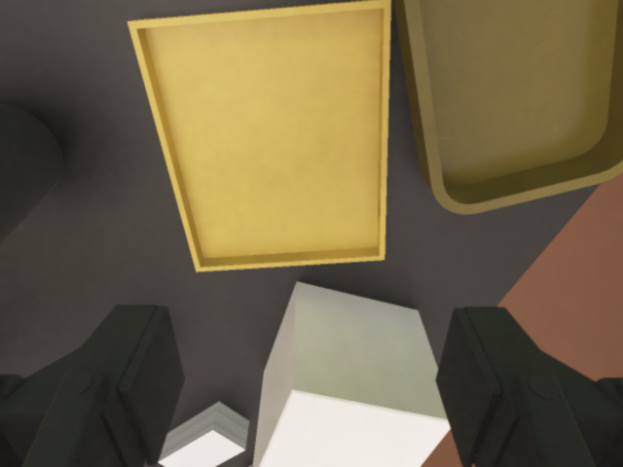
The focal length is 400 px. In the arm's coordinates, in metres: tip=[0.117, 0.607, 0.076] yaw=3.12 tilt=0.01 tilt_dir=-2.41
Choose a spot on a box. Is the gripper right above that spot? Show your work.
Box: pixel (348, 385)
Where the gripper would land: (309, 159)
Offset right in the image: about 0.019 m
Offset up in the image: about -0.084 m
Image right, in the arm's axes = (cos(yaw), sin(yaw)) = (cos(3.12), sin(3.12)) = (-1.000, 0.022)
Image up, in the arm's axes = (-sin(yaw), cos(yaw)) = (-0.022, -1.000)
Move = offset right * image right + offset up * image up = 0.019 * (-1.000, 0.022) + (-0.084) * (-0.022, -1.000) = (-0.017, 0.084) m
Target = tip + move = (0.117, 0.607) + (-0.017, 0.084) = (0.100, 0.691) m
Distance to move = sqrt((-0.017)^2 + 0.084^2) = 0.086 m
Lined up (within 0.02 m)? 0.086 >= 0.02, so no
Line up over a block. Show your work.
Block: pixel (205, 439)
Where the gripper would land: (309, 159)
Offset right in the image: about -0.071 m
Offset up in the image: about -0.198 m
Image right, in the arm's axes = (cos(yaw), sin(yaw)) = (cos(3.12), sin(3.12)) = (-1.000, 0.022)
Image up, in the arm's axes = (-sin(yaw), cos(yaw)) = (-0.022, -1.000)
Move = offset right * image right + offset up * image up = -0.071 * (-1.000, 0.022) + (-0.198) * (-0.022, -1.000) = (0.075, 0.196) m
Target = tip + move = (0.117, 0.607) + (0.075, 0.196) = (0.192, 0.803) m
Distance to move = sqrt(0.075^2 + 0.196^2) = 0.210 m
Lined up before the move (within 0.02 m)? 0.210 >= 0.02, so no
